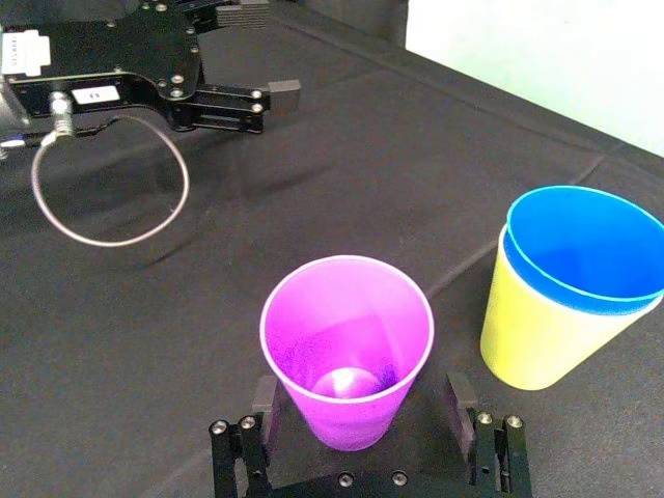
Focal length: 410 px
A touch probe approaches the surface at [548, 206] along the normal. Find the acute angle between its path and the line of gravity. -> Approx. 84°
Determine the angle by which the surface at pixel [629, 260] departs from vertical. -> Approx. 7°
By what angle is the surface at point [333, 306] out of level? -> Approx. 84°
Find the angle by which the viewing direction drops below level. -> Approx. 47°
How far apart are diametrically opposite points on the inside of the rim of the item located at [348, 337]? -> Approx. 2.3 in
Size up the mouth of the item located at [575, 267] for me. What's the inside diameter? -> Approx. 2.3 in
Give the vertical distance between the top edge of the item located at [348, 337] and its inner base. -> Approx. 3.1 in
